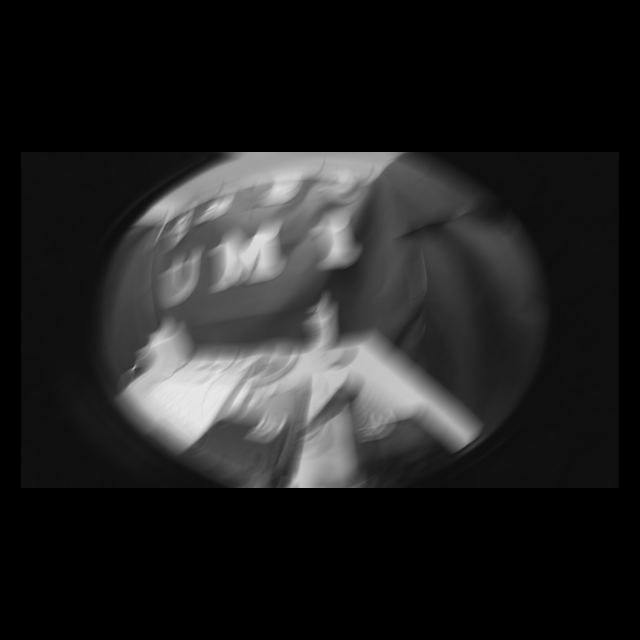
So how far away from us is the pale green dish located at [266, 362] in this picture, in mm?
455 mm
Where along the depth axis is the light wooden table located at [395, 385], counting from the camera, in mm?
285 mm
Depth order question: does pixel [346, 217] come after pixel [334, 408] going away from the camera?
yes
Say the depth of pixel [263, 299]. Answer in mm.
669 mm
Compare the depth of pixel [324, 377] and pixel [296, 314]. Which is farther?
pixel [296, 314]
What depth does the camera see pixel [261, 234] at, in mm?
597 mm
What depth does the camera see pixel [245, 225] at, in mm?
559 mm
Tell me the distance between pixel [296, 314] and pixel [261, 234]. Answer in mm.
531 mm
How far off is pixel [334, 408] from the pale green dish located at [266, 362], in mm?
419 mm
